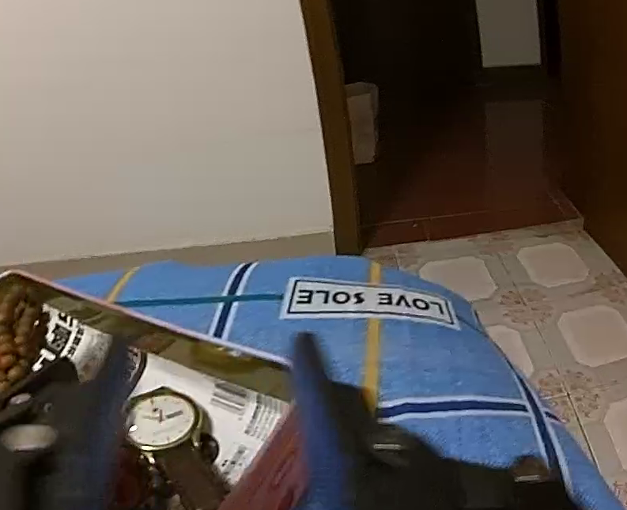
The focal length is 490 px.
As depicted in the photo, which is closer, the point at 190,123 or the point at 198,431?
the point at 198,431

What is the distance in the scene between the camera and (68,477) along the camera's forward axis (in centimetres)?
6.5

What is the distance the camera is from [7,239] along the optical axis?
4.237 ft

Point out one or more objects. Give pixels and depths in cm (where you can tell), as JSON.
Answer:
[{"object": "beads", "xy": [1, 341]}, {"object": "watch", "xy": [168, 420], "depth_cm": 18.7}]

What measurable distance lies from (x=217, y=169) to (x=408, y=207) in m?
0.693

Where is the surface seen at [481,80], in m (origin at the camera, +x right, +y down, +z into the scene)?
(1.040, -0.991, 2.626)

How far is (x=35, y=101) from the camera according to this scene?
107.0 centimetres

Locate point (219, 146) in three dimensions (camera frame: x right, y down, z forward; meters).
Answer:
(-0.235, -0.275, 1.191)

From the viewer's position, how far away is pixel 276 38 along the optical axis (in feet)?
3.453

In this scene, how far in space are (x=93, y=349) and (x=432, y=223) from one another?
137.6cm

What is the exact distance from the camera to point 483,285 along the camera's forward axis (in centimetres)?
120.9

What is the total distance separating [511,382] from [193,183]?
114.0 centimetres

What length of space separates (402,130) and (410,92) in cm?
50.2

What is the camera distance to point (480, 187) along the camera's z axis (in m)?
1.671

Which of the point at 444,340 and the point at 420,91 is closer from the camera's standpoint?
the point at 444,340

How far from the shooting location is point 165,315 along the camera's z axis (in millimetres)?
260

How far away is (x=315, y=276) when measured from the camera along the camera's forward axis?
0.277m

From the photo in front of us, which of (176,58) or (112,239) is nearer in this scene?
(176,58)
